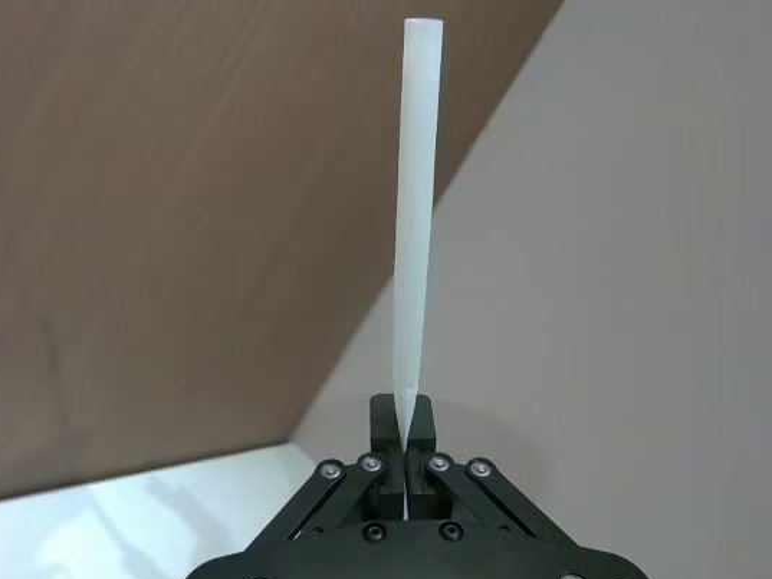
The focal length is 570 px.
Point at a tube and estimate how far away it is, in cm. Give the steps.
Location: (413, 250)
Endpoints: (401, 444), (424, 18)
Span in the image = √((424 - 401)² + (444 - 18)²) = 427 px
Real span ≈ 11.4 cm
Distance from the camera = focal length · real span / span in the image = 570 · 11.4 / 427 = 15.2 cm
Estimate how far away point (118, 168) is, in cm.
37.6
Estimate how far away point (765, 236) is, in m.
0.533
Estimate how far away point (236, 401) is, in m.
0.667
